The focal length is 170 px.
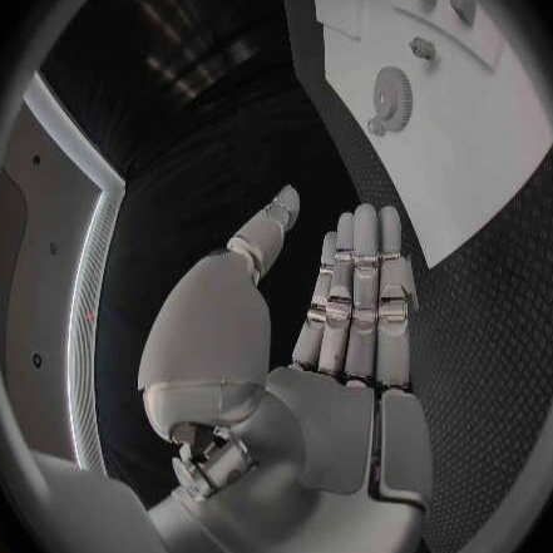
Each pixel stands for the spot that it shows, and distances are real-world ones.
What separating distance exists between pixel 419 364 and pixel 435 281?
0.370 ft

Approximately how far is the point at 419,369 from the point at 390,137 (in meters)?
0.26

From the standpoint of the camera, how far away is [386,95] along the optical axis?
0.378ft

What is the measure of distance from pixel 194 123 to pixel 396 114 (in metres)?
1.65

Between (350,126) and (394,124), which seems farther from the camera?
(350,126)

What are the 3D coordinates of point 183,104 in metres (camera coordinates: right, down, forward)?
(-0.784, -1.130, 1.033)

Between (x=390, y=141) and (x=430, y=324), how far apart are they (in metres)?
0.19

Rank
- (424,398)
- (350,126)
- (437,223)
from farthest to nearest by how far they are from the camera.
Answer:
(350,126), (424,398), (437,223)

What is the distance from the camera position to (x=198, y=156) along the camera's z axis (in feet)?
3.59

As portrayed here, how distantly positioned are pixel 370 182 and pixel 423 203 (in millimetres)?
130

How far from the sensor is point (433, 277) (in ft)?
0.49

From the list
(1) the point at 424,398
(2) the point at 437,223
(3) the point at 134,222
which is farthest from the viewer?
(3) the point at 134,222

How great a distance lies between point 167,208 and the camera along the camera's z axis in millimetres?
1042

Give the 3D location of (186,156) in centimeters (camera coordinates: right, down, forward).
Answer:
(-71.7, -75.0, 112.4)

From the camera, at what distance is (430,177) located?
4.52 inches

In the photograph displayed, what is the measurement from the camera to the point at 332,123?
314 millimetres

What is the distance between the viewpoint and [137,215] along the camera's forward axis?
1120 millimetres

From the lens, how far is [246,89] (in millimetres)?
1119

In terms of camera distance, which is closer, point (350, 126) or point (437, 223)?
point (437, 223)

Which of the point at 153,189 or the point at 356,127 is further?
the point at 153,189

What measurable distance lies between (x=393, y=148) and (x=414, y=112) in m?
0.05

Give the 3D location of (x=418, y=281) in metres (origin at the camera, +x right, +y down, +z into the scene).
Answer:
(0.185, 0.006, 0.179)

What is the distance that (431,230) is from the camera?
13.1 centimetres
